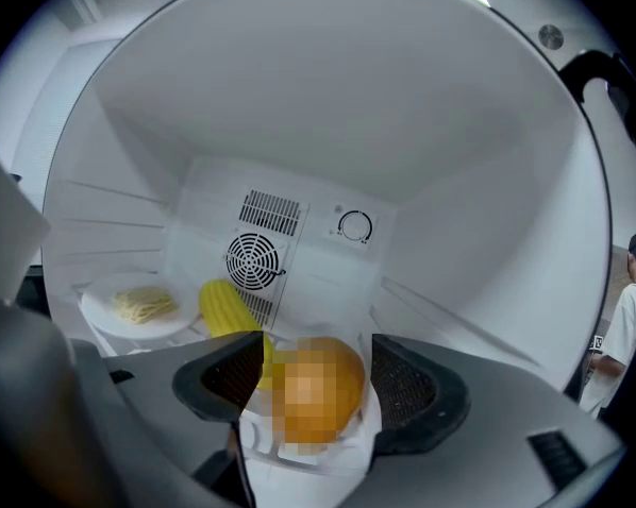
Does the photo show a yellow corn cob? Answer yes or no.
yes
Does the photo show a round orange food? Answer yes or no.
yes
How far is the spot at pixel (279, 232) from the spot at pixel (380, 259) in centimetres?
14.3 cm
